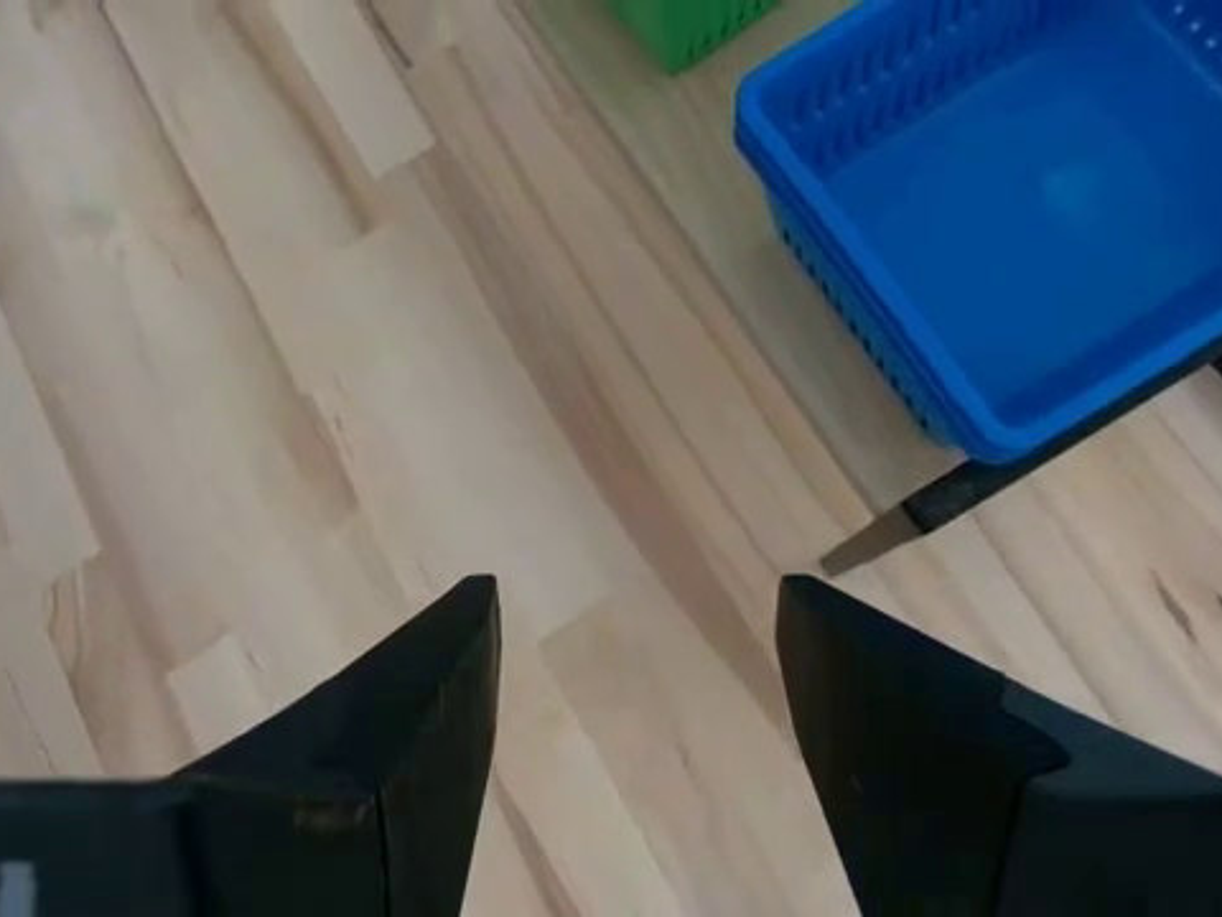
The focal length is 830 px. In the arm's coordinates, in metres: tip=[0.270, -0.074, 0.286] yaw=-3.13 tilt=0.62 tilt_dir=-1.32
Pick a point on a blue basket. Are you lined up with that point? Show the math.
Blue basket: pixel (1073, 177)
Where the gripper would land if lowered vertically: (700, 651)
Error right in the picture ~ 0.119 m
Error up in the picture ~ 0.135 m
Picture right, in the arm's axes = (cos(yaw), sin(yaw)) = (cos(-3.13), sin(-3.13)) = (-1.000, -0.012)
Picture up, in the arm's axes = (-sin(yaw), cos(yaw)) = (0.012, -1.000)
Move = error right * picture right + error up * picture up = 0.119 * (-1.000, -0.012) + 0.135 * (0.012, -1.000) = (-0.117, -0.136) m
New position = tip + move = (0.270, -0.074) + (-0.117, -0.136) = (0.153, -0.210) m
Length of the move = sqrt((-0.117)**2 + (-0.136)**2) = 0.179 m
Lined up (within 0.02 m)? 0.179 >= 0.02, so no
